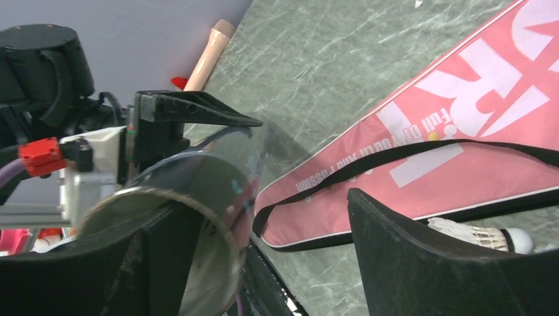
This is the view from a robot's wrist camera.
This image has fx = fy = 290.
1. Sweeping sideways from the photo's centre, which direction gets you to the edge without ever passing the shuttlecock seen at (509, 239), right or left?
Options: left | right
left
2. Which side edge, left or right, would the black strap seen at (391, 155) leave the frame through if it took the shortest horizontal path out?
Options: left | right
right
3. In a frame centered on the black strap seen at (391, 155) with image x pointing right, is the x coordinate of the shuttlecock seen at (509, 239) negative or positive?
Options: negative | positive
positive
